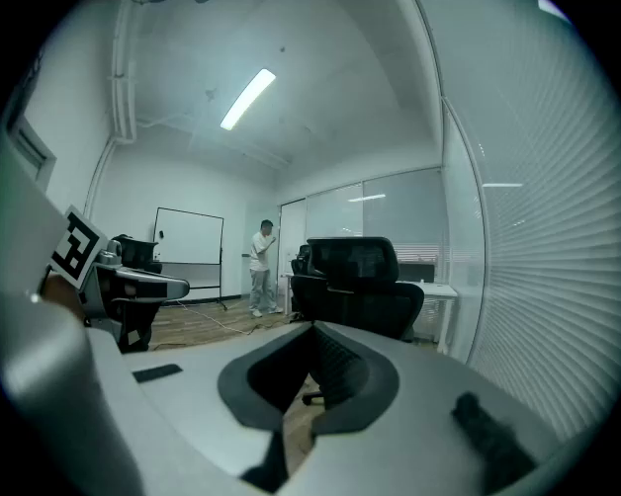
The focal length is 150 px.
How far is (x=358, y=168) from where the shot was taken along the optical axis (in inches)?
98.48

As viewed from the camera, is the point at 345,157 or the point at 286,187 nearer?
the point at 345,157

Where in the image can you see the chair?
[358, 284]

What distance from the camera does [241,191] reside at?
3.22m

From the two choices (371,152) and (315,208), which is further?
(315,208)

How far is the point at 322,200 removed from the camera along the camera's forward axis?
3.00 metres

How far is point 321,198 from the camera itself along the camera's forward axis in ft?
9.93

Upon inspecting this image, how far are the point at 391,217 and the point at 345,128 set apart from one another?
7.466 feet

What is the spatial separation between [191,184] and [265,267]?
2257 mm

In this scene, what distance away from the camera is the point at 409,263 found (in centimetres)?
185.7

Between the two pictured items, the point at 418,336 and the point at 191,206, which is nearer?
the point at 418,336

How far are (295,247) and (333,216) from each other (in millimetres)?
1171

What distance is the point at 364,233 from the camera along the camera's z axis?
2374 millimetres

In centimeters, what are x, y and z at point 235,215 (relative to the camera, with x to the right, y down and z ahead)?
(-168.0, -72.5, 313.2)

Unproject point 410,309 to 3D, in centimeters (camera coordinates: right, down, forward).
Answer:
(33.0, 20.4, 41.6)

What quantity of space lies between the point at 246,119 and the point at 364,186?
8.820ft

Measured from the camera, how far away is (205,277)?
2.58 meters

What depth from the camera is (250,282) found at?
10.786 ft
